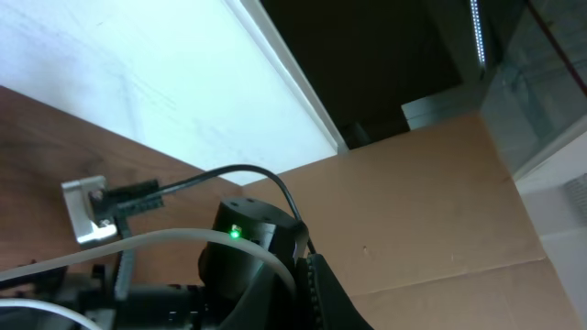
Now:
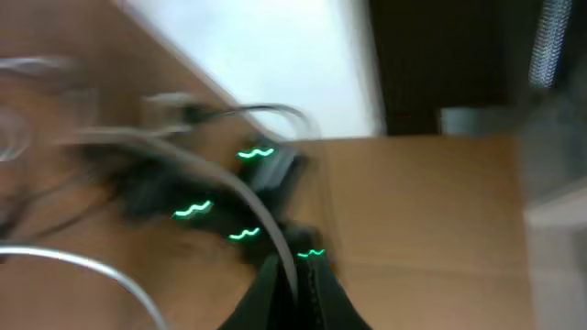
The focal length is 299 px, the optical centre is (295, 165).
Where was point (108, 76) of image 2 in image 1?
out of view
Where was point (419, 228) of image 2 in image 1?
[417, 236]
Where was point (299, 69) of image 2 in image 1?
[232, 103]
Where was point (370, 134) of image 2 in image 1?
[335, 152]
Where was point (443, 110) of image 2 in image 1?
[403, 106]
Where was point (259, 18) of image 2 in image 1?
[162, 59]
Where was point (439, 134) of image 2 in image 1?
[408, 129]
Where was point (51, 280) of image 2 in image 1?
out of view
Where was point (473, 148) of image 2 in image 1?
[444, 135]
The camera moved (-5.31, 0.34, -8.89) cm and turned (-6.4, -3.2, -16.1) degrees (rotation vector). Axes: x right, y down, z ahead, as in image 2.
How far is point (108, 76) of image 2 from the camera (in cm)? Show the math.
In image 1: out of view, so can't triangulate
Estimated depth ≈ 48.4 cm
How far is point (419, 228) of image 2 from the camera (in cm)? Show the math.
In image 1: (417, 236)
Lens distortion: small
With the camera's turn undone = (417, 236) rotated by (6.4, 3.2, 16.1) degrees = (413, 236)
Shift in y = 236 - 228 = 8 px, too small to triangulate
Estimated depth ≈ 88.7 cm
